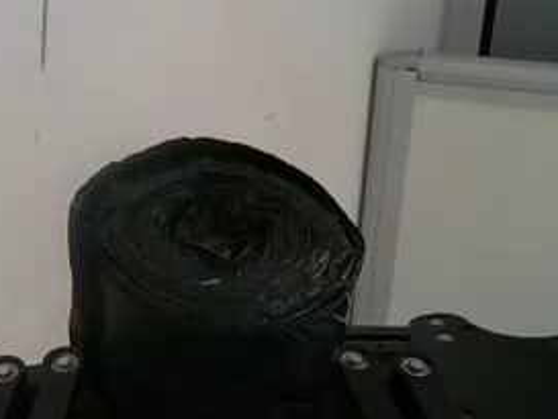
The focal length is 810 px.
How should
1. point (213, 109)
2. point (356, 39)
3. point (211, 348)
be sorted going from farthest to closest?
point (356, 39)
point (213, 109)
point (211, 348)

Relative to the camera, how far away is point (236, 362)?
0.138 m

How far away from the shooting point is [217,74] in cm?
38.1

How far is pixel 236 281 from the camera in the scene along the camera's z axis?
0.141m

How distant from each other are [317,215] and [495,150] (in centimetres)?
49.5

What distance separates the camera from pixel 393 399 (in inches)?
6.22

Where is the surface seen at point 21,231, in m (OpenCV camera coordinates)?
(-0.091, 0.008, 0.275)

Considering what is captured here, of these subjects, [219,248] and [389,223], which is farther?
[389,223]

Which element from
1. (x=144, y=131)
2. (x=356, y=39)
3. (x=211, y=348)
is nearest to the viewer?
(x=211, y=348)

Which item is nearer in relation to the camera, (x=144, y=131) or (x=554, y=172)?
(x=144, y=131)

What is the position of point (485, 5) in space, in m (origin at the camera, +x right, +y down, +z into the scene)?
(0.200, -0.201, 0.824)

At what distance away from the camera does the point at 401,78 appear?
2.033 ft

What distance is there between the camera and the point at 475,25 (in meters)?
0.825

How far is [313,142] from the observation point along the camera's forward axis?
0.551 m

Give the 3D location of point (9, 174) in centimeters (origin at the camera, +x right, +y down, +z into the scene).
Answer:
(-8.9, -1.2, 25.9)

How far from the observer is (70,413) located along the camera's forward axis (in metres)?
0.147

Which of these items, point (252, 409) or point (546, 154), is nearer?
point (252, 409)

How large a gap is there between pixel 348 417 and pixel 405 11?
598mm

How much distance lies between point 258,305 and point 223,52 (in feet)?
0.861

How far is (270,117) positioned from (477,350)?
10.20 inches

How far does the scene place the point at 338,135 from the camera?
59.7 cm

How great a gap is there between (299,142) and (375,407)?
0.377 meters

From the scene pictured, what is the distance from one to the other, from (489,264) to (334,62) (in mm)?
213
